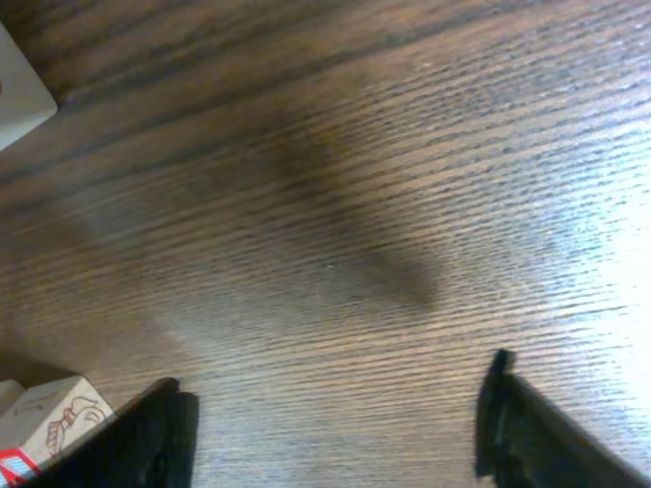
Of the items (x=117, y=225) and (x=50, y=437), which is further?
(x=50, y=437)

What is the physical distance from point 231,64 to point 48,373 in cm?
13.3

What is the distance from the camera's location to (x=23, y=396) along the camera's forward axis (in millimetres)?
158

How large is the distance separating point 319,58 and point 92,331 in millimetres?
113

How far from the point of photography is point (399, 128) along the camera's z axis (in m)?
0.096

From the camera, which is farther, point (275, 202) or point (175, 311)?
point (175, 311)

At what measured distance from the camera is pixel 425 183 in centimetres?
10.1

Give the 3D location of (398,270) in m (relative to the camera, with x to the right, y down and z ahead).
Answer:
(0.018, 0.007, 0.113)

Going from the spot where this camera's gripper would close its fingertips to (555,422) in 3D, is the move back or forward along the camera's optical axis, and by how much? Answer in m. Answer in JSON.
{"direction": "back", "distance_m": 0.025}

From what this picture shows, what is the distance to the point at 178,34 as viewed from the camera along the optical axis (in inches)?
3.71

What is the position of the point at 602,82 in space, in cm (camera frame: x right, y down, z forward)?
(5.4, -3.1, 8.6)

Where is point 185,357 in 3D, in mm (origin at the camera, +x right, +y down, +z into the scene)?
(-45, 37, 141)

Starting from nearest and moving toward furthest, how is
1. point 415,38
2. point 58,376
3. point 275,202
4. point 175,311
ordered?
point 415,38 < point 275,202 < point 175,311 < point 58,376

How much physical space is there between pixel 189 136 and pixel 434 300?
7.4 cm

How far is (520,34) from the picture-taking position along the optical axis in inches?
3.33

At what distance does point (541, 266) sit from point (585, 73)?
0.043 m

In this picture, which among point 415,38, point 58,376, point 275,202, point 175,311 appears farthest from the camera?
point 58,376

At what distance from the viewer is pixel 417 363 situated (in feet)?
0.414

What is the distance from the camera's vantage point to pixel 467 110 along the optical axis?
9.2 cm

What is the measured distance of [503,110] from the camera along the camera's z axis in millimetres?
91

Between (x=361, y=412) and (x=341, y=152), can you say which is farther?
(x=361, y=412)

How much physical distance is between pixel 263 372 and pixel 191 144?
0.073 metres

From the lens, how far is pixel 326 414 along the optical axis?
14.2 centimetres

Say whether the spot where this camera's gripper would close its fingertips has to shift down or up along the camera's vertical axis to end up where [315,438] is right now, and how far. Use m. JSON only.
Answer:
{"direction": "down", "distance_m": 0.031}

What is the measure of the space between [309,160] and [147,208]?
47 millimetres

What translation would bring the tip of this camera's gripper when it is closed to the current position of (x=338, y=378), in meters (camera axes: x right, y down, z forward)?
(0.007, 0.006, 0.039)

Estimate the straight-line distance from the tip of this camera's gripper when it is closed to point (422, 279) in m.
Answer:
0.042
